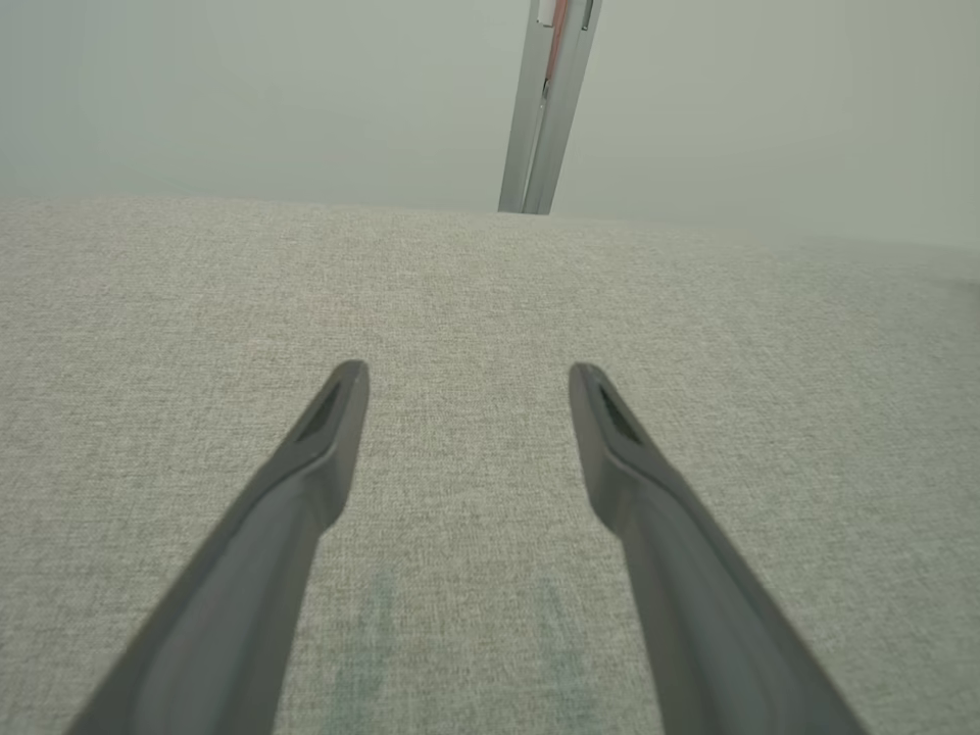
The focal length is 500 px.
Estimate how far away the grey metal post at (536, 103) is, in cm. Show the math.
True span ≈ 7.6 cm
Edges: (515, 100), (575, 110)
Span in the image = √((575 − 515)² + (110 − 100)²) = 61 px
Distance = focal length × true span ÷ span in the image = 500 × 7.6 ÷ 61 = 62.3 cm
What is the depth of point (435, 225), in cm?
33.9
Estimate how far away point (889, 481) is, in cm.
19.2
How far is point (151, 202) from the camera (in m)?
0.333
